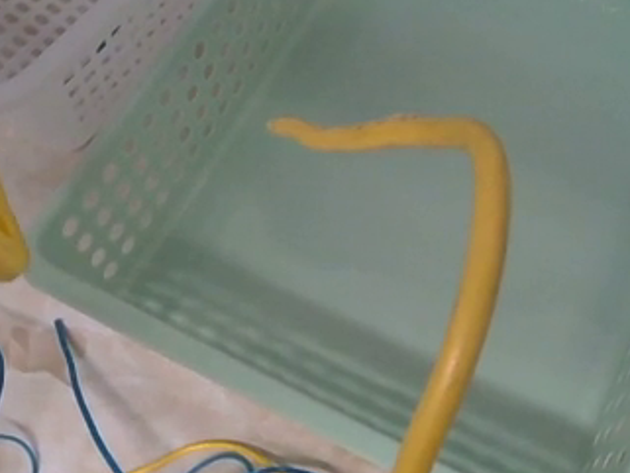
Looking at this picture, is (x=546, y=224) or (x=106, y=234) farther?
(x=546, y=224)

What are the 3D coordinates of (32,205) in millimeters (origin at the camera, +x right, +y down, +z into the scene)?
(-148, -16, 421)

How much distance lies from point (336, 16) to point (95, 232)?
19.6cm

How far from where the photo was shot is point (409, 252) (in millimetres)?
389

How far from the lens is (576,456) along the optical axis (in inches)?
13.27

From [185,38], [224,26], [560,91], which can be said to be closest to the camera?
[185,38]

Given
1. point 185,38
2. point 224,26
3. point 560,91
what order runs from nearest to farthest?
point 185,38, point 224,26, point 560,91

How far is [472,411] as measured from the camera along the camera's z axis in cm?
35.3

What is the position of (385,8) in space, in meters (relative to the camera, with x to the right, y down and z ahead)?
(0.042, -0.133, 0.454)

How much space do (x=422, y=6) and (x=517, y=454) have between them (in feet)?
0.85

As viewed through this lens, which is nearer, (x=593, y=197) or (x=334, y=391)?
(x=334, y=391)

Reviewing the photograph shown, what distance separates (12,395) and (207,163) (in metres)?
0.15

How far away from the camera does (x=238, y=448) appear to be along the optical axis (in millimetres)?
355

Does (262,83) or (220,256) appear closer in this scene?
(220,256)

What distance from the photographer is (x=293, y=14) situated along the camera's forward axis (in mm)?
439

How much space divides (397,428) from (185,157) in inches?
6.66

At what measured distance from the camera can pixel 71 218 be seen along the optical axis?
0.33 m

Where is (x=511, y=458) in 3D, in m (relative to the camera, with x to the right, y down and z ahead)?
(0.089, 0.101, 0.342)

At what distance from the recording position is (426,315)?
1.228ft

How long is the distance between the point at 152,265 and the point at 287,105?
11.5 cm

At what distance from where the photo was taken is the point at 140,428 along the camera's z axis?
36.6 centimetres

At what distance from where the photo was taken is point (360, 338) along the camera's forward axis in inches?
14.66

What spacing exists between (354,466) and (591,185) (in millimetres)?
189
